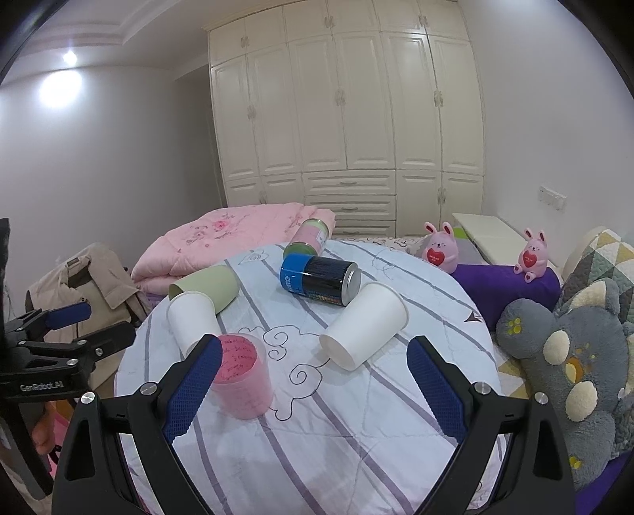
Operator: How long do you think the white paper cup @ (377,313) is?
Robot: 10.1cm.
Operator: Estimate the camera's range to the white paper cup @ (377,313).
Robot: 24.7cm.
Operator: distance camera the pink cup @ (241,385)
Robot: 17.8cm.
Operator: Estimate, in the real 3D scene, the distance from the pink cup @ (241,385) to the can @ (317,277).
Robot: 19.7cm.
